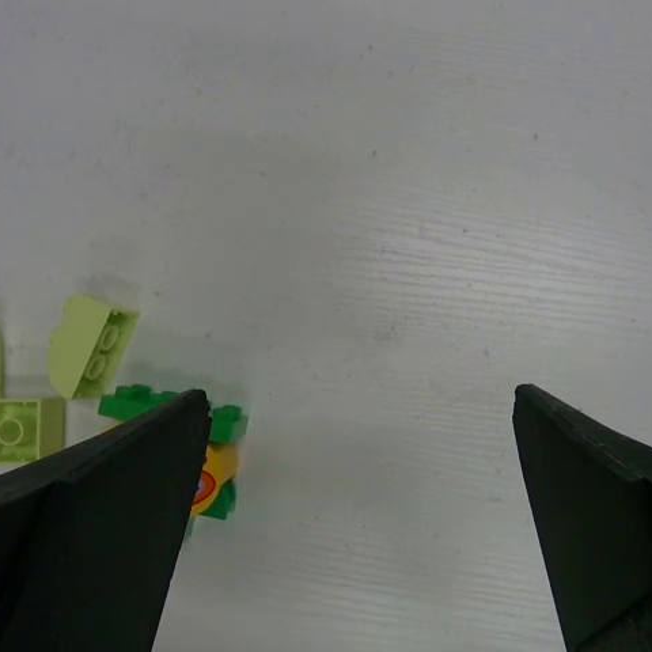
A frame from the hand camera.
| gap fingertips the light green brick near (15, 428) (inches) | 8 |
